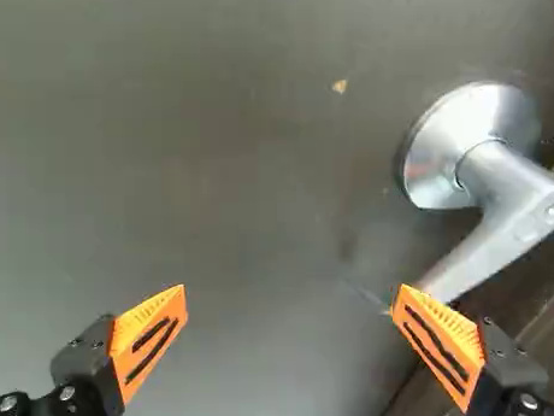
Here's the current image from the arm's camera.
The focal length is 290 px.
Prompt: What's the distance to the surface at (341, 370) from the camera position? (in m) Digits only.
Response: 0.287

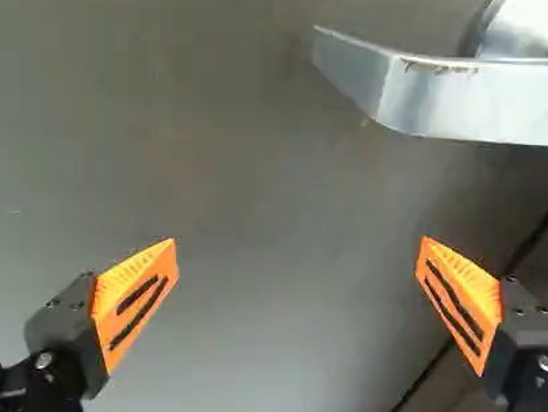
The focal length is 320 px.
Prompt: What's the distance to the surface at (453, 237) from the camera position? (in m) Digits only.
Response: 0.255

